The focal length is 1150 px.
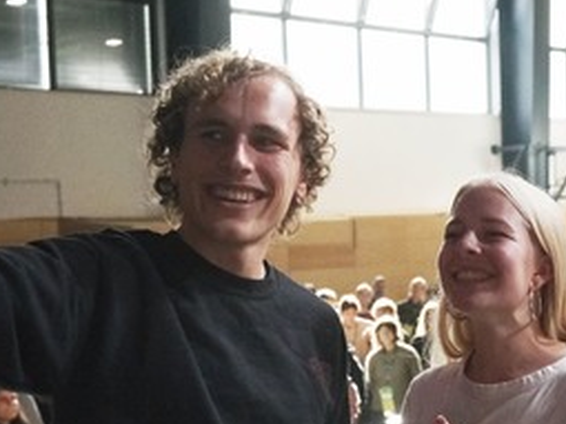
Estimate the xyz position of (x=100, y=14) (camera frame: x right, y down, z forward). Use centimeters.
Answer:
(-221, -241, 1432)

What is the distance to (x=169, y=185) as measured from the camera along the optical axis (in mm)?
1649

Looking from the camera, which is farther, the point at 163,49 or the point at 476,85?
the point at 476,85

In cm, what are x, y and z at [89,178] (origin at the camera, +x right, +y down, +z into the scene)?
(-231, -40, 1405)

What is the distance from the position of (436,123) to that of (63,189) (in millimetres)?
6119

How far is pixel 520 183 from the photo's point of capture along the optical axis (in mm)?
1901

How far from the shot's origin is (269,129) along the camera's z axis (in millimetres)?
1537

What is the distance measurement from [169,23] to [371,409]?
24.8 ft

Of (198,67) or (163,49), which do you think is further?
(163,49)

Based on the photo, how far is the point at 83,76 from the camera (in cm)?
1413

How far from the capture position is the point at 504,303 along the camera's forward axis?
1.83m

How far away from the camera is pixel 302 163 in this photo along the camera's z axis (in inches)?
65.7

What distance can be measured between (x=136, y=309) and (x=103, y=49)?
43.5 ft

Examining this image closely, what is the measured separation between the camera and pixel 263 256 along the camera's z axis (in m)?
1.56

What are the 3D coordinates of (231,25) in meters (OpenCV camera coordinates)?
(-0.65, -2.40, 15.01)

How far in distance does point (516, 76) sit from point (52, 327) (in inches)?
658

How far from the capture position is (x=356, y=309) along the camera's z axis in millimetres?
10092

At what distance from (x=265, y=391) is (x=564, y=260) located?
69cm

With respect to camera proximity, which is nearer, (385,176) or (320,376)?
(320,376)

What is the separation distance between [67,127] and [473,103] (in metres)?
6.97

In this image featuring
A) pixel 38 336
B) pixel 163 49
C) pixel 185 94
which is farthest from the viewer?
pixel 163 49

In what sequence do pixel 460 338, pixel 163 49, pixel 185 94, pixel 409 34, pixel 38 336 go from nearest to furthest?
pixel 38 336
pixel 185 94
pixel 460 338
pixel 163 49
pixel 409 34

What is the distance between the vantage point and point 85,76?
14146 millimetres
